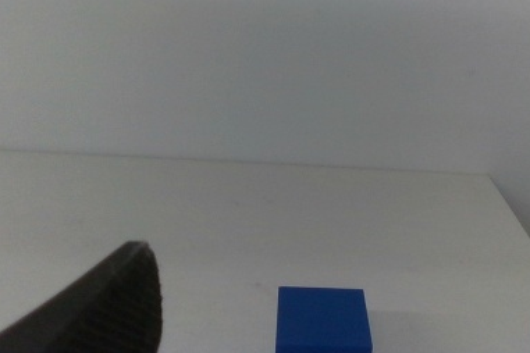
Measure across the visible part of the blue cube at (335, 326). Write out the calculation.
Actual size: about 5.0 cm
Edges: (277, 326), (369, 326)
Size in pixels = 369 - 277 = 92 px
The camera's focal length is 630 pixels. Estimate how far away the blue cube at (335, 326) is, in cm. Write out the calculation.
Depth = focal length * actual size / size in pixels = 630 * 5.0 / 92 = 34.2 cm
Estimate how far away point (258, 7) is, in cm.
62.4
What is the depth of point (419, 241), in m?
0.536
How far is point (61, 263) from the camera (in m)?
0.464
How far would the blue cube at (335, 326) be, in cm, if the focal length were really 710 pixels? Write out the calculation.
Depth = focal length * actual size / size in pixels = 710 * 5.0 / 92 = 38.6 cm
